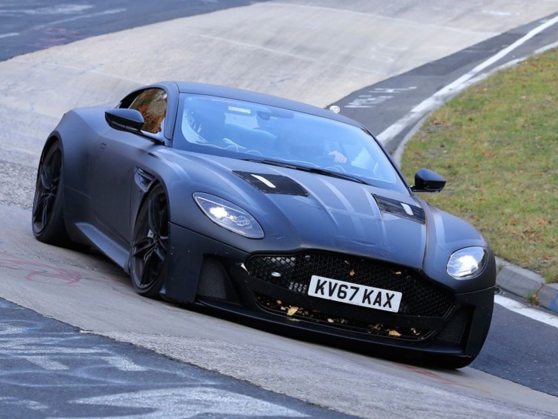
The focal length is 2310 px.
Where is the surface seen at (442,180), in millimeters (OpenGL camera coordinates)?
(1084, 196, -15317)

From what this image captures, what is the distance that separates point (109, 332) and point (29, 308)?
892 millimetres

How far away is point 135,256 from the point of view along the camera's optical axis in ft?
42.7

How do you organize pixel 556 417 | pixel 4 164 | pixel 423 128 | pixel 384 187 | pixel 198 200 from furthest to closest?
pixel 423 128 → pixel 4 164 → pixel 384 187 → pixel 198 200 → pixel 556 417

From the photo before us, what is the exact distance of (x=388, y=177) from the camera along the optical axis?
14.8 meters

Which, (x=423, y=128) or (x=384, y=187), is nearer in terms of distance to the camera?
(x=384, y=187)

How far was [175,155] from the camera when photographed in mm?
13402

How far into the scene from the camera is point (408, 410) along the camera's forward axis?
8465 mm

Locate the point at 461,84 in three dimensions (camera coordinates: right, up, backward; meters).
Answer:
(3.12, 2.13, -39.56)

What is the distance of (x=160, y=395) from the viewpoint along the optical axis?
25.9ft

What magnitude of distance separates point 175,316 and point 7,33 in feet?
104

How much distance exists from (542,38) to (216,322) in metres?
36.8

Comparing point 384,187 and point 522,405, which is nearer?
point 522,405

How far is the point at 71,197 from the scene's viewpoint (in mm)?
15733

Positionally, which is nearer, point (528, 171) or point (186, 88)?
point (186, 88)

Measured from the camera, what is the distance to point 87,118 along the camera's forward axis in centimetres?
1638

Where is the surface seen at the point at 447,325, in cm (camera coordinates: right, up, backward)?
(89, -61, -1215)

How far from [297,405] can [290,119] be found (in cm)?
715

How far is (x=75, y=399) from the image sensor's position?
7.69 meters

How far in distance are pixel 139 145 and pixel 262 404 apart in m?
6.51

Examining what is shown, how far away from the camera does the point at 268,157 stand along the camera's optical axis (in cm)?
1405

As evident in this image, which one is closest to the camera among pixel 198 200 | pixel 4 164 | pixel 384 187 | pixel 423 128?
pixel 198 200

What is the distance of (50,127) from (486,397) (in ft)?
61.8
